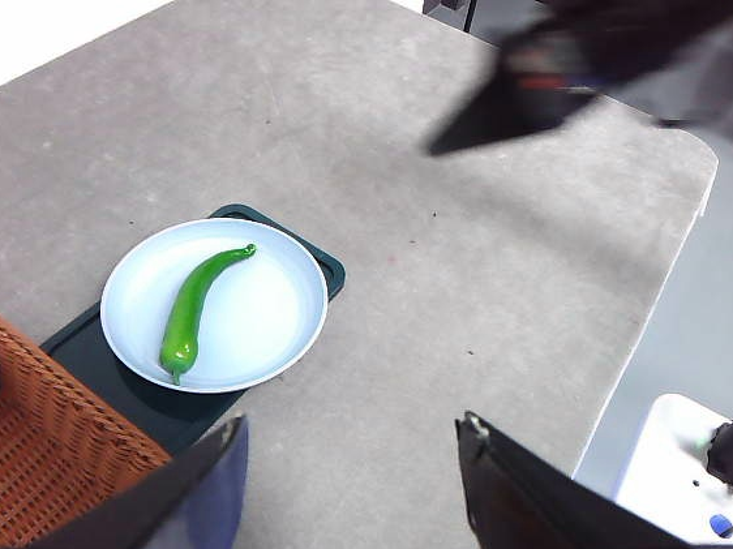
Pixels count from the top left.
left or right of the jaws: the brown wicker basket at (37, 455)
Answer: left
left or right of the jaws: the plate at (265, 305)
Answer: left
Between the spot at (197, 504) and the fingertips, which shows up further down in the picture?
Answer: the spot at (197, 504)
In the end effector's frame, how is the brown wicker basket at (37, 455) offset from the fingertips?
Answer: 24.2 cm left / 18.8 cm down / 27.2 cm forward
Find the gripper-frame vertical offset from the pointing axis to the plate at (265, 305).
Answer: 12.1 cm down
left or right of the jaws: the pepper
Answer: left
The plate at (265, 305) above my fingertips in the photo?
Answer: yes
